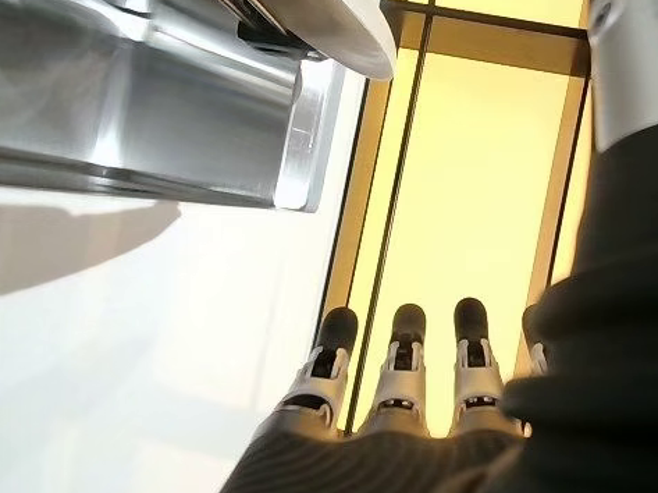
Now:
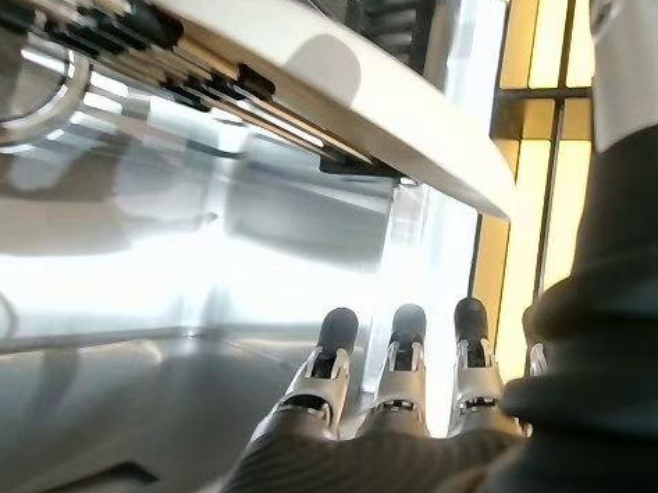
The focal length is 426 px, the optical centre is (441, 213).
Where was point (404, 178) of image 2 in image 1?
[311, 52]
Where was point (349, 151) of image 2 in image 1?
[271, 21]
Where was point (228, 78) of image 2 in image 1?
out of view
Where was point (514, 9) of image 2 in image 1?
out of view
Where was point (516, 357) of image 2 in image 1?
[384, 202]
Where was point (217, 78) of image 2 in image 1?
out of view
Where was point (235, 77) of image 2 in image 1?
out of view
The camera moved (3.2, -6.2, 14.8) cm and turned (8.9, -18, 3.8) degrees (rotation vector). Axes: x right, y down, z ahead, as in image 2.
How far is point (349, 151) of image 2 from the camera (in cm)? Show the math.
Same point in image 1: (271, 21)
Lens distortion: small
Without the rotation = (271, 21) rotated by (-8.9, 18, -3.8) degrees = (409, 113)
Disparity in x = 409 - 349 = 60 px
Pixels from centre = 409 - 441 = -32 px
Depth = (focal length * move right - pixels from centre * move ahead) / disparity = (426 * 3.2 - (-32) * 14.8) / 60 = (1363.2 - (-473.6)) / 60 = 1836.8 / 60 = 30.6 cm
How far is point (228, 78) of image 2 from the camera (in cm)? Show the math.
Same point in image 1: out of view, so can't triangulate
Estimated depth: about 19.0 cm
